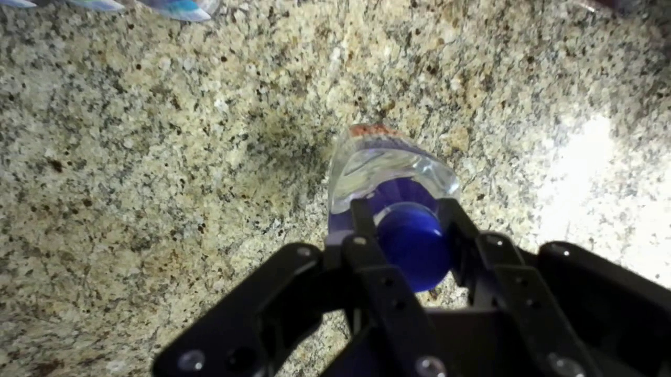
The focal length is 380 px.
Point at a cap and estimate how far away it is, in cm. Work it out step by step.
Location: (414, 248)
Opposite edges: (390, 211), (443, 277)
Apparent size = sqrt((443 - 390)^2 + (277 - 211)^2) = 85 px
True size: about 3.3 cm
Distance from the camera = focal length * true size / apparent size = 380 * 3.3 / 85 = 14.8 cm
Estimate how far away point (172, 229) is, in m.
0.371
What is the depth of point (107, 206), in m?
0.364
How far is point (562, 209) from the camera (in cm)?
38.6
